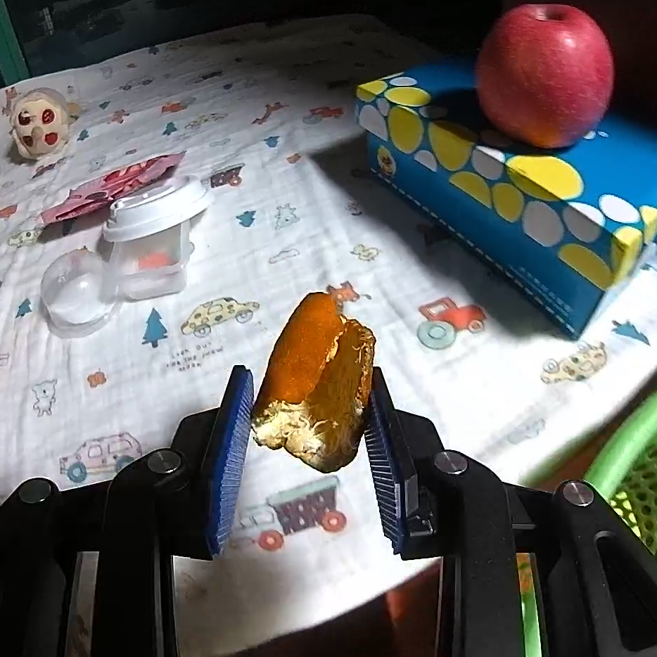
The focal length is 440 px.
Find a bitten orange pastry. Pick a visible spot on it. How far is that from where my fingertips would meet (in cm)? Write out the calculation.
Where the fingertips would meet: at (310, 389), depth: about 12.9 cm
Bitten orange pastry: at (308, 411), depth: about 10.3 cm
Forward = object depth - fingertip depth = 10.3 - 12.9 = -2.6 cm
Right of the fingertips: about -0.1 cm
Down from the fingertips: about -0.2 cm
Distance = sqrt(forward^2 + right^2 + down^2) = sqrt((-2.6)^2 + (-0.1)^2 + (-0.2)^2) = 2.6 cm
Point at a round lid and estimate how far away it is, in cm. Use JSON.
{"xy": [171, 201], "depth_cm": 28.8}
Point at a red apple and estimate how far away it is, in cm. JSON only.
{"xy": [546, 67], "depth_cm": 17.7}
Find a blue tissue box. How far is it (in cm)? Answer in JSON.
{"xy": [570, 220], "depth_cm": 18.4}
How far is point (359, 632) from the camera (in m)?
0.14
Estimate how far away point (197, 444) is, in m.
0.08
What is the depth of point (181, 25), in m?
0.63
